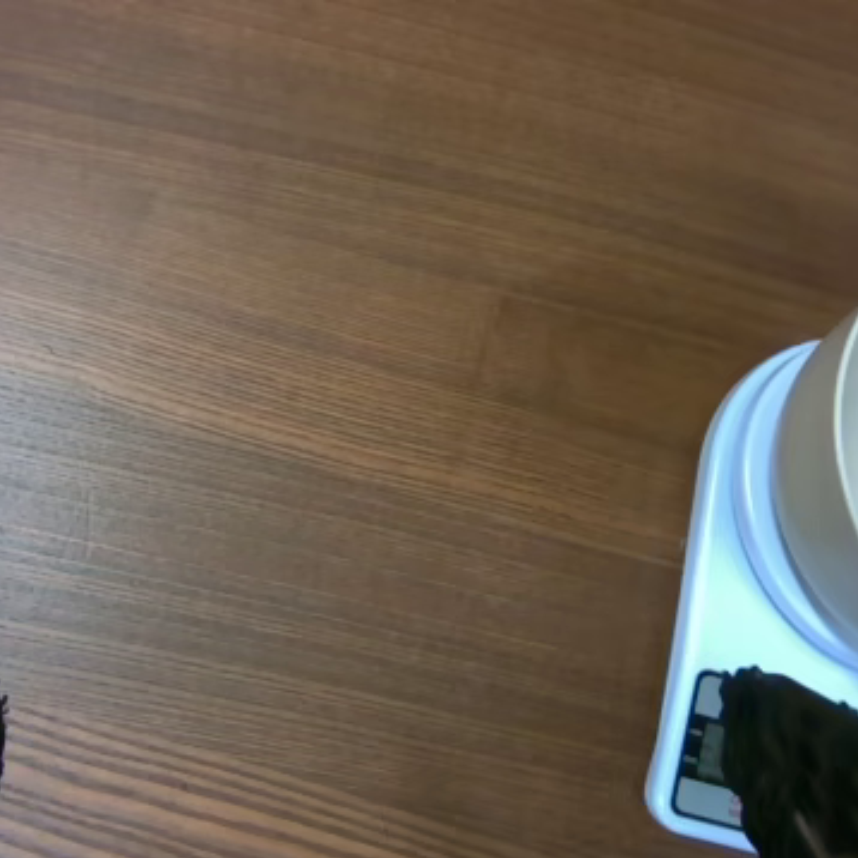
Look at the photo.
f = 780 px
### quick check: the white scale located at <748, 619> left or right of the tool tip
Right, judging by the image.

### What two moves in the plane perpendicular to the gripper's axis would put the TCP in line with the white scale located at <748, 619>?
Move 0.147 m right and 0.129 m down.

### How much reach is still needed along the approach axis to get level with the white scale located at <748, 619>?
Approximately 0.173 m.

